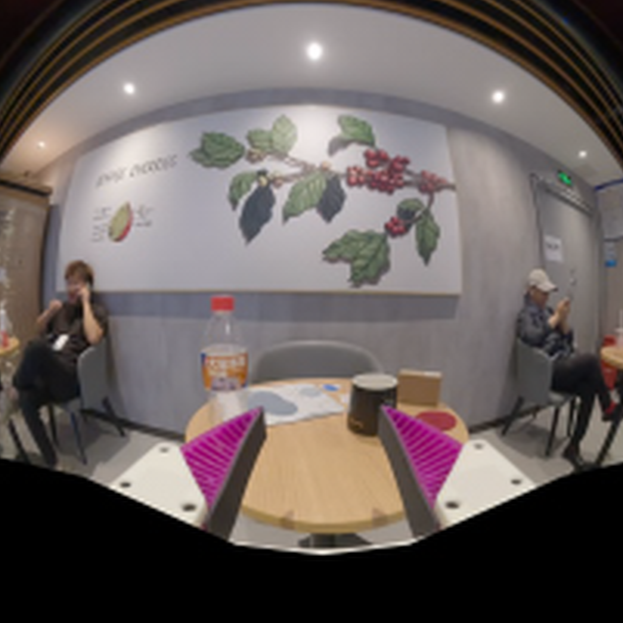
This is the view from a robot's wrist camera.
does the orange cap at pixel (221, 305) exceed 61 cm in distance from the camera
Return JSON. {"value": false}
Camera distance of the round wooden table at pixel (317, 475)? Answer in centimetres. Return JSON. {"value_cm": 33.4}
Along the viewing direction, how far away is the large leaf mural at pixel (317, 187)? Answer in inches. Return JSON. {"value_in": 56.2}
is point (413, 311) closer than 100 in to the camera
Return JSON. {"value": true}
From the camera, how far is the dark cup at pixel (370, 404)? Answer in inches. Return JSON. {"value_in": 17.6}
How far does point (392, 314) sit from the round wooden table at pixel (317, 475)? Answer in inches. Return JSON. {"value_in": 51.4}
